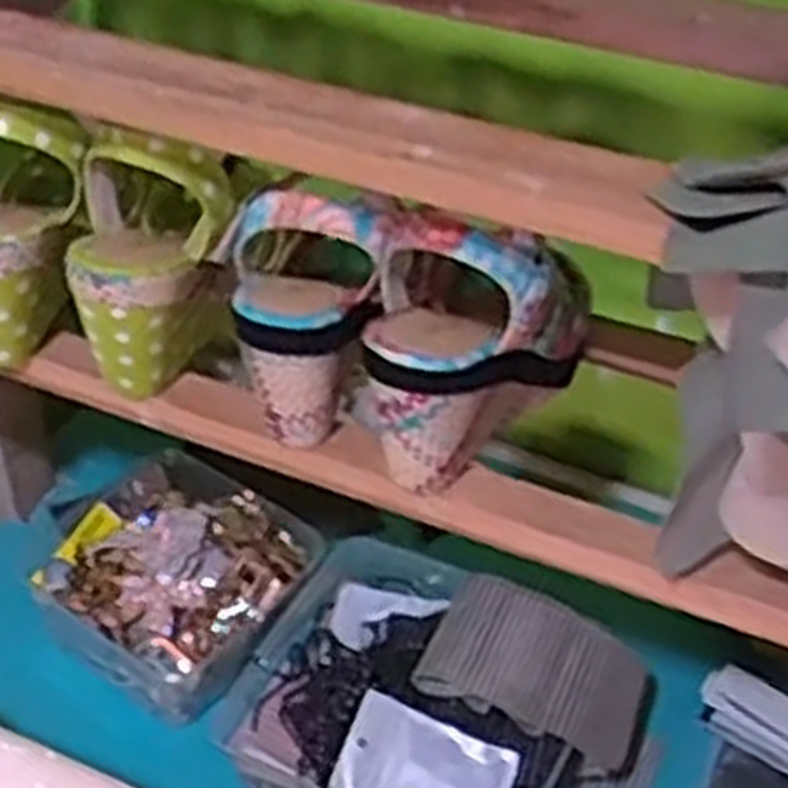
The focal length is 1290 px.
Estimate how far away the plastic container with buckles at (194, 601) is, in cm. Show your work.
Edge pixels: (242, 484), (101, 669)
Actual size ≈ 15.9 cm
Size in the image = √((242 - 101)² + (669 - 484)²) = 233 px
Distance = focal length · actual size / size in the image = 1290 · 15.9 / 233 = 88.0 cm
